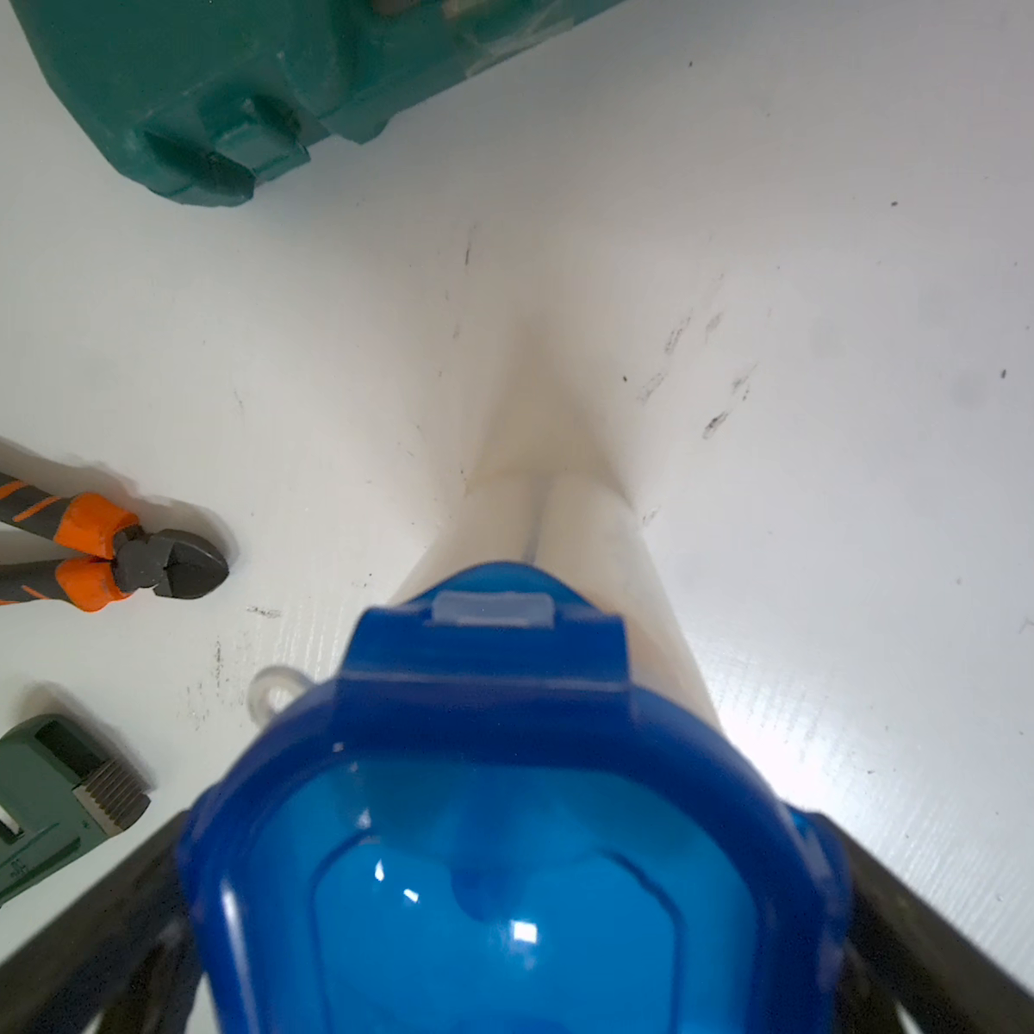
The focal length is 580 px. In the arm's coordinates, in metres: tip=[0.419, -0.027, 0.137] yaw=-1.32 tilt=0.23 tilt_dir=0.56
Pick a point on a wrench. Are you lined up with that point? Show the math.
Wrench: pixel (54, 778)
Spot straight below the gripper: (524, 572)
Offset right in the image: about -0.197 m
Offset up in the image: about -0.088 m
Image right, in the arm's axes = (cos(yaw), sin(yaw)) = (cos(-1.32), sin(-1.32)) = (0.248, -0.969)
Image up, in the arm's axes = (-sin(yaw), cos(yaw)) = (0.969, 0.248)
Move = offset right * image right + offset up * image up = -0.197 * (0.248, -0.969) + (-0.088) * (0.969, 0.248) = (-0.134, 0.169) m
Target = tip + move = (0.419, -0.027) + (-0.134, 0.169) = (0.285, 0.142) m
Length of the move = sqrt((-0.134)^2 + 0.169^2) = 0.216 m
Lined up (within 0.02 m)? 0.216 >= 0.02, so no
